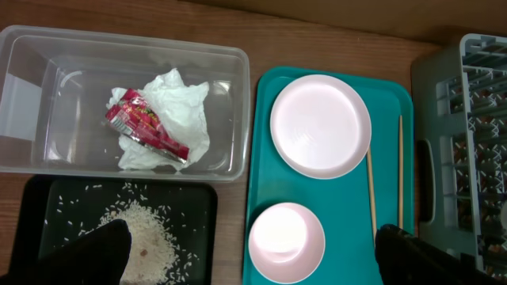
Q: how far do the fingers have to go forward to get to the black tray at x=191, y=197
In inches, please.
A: 10.6
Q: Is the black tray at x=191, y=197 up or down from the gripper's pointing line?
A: down
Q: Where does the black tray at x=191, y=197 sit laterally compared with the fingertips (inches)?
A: 4.1 left
